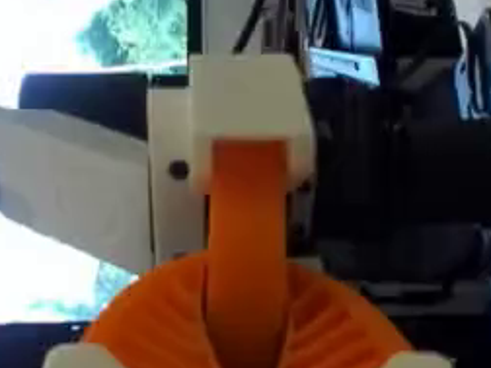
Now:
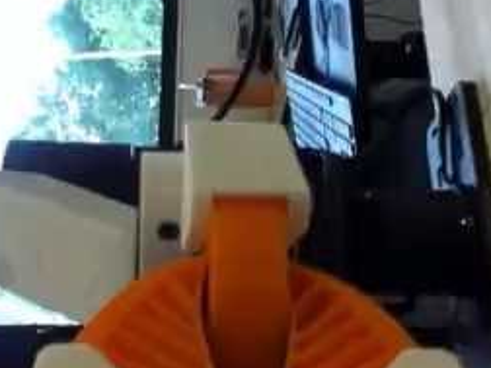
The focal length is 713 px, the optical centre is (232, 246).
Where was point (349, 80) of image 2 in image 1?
[374, 42]
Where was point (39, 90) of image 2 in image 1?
hidden
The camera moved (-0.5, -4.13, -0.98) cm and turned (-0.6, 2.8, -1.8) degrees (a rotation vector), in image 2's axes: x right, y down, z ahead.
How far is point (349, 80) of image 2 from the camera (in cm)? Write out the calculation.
Match in image 1: (374, 42)
Lens distortion: small
Without the rotation = (374, 42) rotated by (0.6, -2.8, 1.8) degrees = (345, 40)
Shift in y = 40 - 80 = -40 px
Pixels from centre = 40 - 246 = -206 px
Depth = (focal length * move down - pixels from centre * move ahead) / shift = (713 * (-4.13) - (-206) * (-0.98)) / (-40) = (-2944.69 - 201.88) / (-40) = -3146.57 / (-40) = 78.7 cm
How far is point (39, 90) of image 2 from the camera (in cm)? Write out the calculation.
Match in image 1: hidden, so can't triangulate
Depth: about 293.9 cm
